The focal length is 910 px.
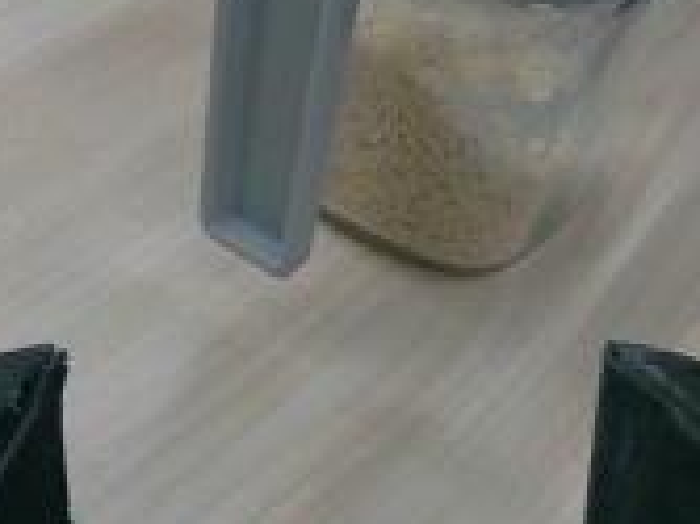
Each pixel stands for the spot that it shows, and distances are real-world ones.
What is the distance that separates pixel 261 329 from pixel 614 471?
10.0 cm

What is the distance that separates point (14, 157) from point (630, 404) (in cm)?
16.4

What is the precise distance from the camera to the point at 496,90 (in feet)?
0.553

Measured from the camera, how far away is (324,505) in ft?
0.523

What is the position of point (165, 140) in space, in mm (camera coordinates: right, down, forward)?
(-45, -29, 222)

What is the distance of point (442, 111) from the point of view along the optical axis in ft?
0.573

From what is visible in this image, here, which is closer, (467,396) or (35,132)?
(467,396)

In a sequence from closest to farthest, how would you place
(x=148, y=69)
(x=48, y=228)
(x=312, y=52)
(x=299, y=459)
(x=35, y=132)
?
1. (x=312, y=52)
2. (x=299, y=459)
3. (x=48, y=228)
4. (x=35, y=132)
5. (x=148, y=69)

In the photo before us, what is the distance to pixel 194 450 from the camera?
163 millimetres

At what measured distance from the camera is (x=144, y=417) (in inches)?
6.56

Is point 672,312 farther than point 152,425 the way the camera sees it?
Yes

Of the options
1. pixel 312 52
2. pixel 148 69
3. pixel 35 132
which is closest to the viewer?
pixel 312 52

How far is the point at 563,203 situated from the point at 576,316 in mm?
26

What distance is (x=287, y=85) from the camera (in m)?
0.148

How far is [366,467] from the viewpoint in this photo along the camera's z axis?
0.166 meters

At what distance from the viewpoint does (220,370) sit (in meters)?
0.176

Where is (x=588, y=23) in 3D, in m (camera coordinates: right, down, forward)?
(0.040, -0.040, 0.162)

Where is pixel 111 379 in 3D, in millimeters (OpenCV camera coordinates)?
(-46, 23, 171)

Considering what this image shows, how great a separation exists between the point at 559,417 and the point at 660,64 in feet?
0.438

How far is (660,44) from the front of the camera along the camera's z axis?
0.919 feet

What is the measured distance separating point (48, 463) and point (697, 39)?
25.0cm

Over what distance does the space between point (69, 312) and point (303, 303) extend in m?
0.049

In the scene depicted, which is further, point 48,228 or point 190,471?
point 48,228
